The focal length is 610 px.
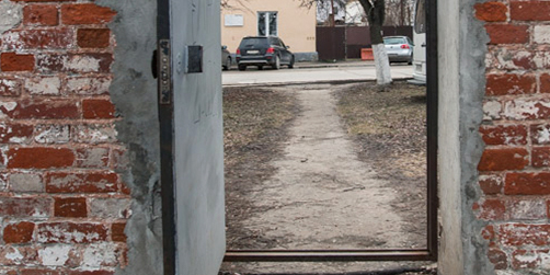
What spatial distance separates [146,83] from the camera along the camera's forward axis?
228 cm

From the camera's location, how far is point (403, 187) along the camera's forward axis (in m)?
4.98

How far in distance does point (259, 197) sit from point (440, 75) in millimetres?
2463

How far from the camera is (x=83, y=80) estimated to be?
7.59 feet

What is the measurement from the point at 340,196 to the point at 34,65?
2.96 metres

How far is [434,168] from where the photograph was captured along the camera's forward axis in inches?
115

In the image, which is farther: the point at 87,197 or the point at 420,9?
the point at 420,9

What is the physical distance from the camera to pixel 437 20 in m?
2.70

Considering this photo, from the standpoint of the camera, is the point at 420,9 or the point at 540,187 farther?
the point at 420,9

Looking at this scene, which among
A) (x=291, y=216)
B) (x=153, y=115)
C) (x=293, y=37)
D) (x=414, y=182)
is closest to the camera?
(x=153, y=115)

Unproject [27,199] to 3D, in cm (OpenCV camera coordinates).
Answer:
(-91, 22, 239)

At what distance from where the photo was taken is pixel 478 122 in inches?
84.9

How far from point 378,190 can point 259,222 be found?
4.02ft

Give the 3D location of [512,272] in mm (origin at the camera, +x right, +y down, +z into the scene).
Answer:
(870, 487, 2215)

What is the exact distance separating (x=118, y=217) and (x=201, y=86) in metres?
0.61

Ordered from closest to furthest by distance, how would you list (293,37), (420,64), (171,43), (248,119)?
(171,43)
(248,119)
(420,64)
(293,37)

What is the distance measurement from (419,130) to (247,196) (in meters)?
3.56

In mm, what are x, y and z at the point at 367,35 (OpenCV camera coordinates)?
(4514, -4926, 28607)

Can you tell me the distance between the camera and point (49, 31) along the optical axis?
231 cm

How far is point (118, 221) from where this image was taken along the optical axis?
7.73ft

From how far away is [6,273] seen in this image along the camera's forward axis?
2.43 metres

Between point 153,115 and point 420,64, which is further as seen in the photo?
point 420,64

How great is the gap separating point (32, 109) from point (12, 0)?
0.41 metres
